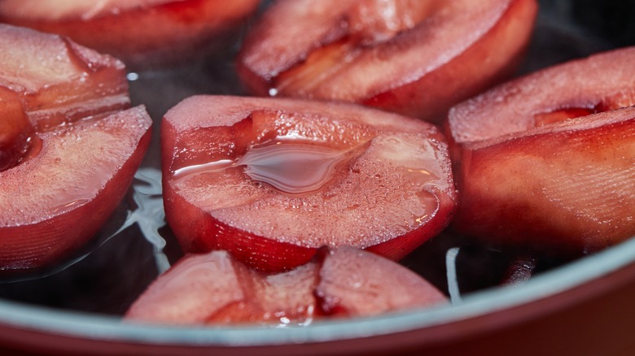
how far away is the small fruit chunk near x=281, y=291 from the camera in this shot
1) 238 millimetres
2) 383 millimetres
1
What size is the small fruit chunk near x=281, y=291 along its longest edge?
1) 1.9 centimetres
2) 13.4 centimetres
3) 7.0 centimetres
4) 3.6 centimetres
3
